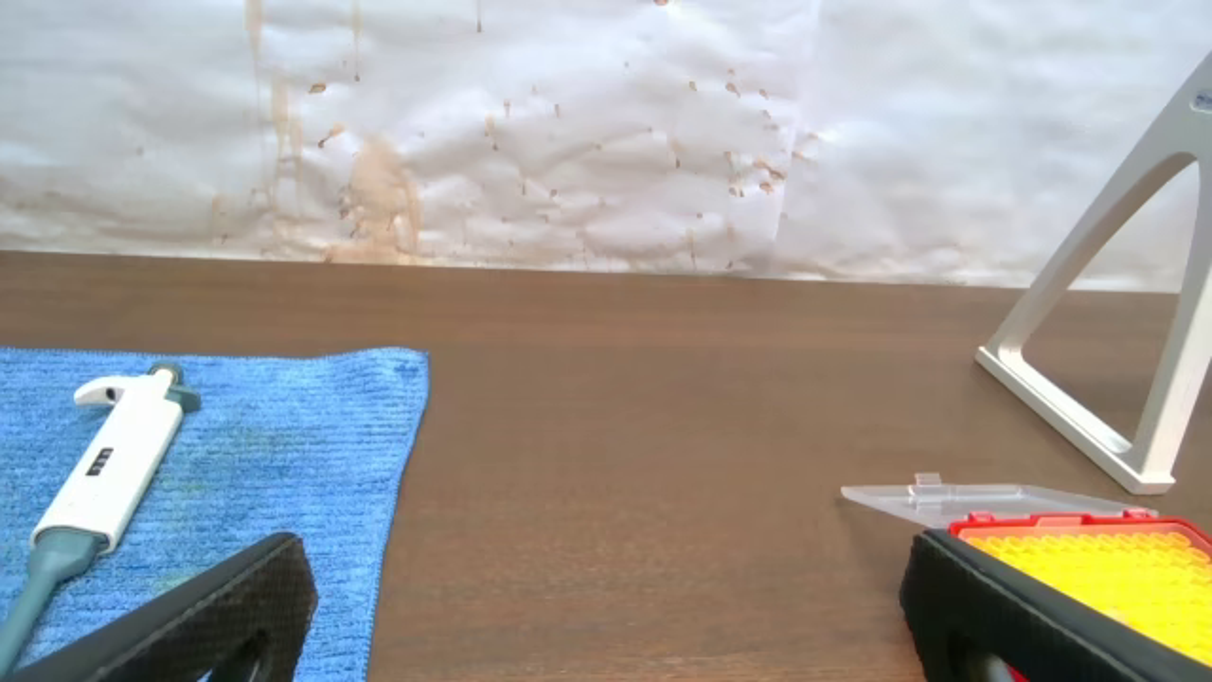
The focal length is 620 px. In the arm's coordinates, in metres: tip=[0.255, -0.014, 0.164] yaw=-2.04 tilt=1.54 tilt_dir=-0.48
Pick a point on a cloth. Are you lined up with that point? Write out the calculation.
Cloth: pixel (288, 453)
Going straight down, the gripper lands: below the picture
Gap right in the picture ~ -0.171 m
Gap up in the picture ~ 0.198 m
Picture right, in the arm's axes = (cos(yaw), sin(yaw)) = (cos(-2.04), sin(-2.04)) = (-0.452, -0.892)
Picture up, in the arm's axes = (-sin(yaw), cos(yaw)) = (0.892, -0.452)
Move = gap right * picture right + gap up * picture up = -0.171 * (-0.452, -0.892) + 0.198 * (0.892, -0.452) = (0.254, 0.063) m
Goal = tip + move = (0.255, -0.014) + (0.254, 0.063) = (0.509, 0.049) m
Distance to move = sqrt(0.254**2 + 0.063**2) = 0.262 m
Lined up (within 0.02 m)? 0.262 >= 0.02, so no
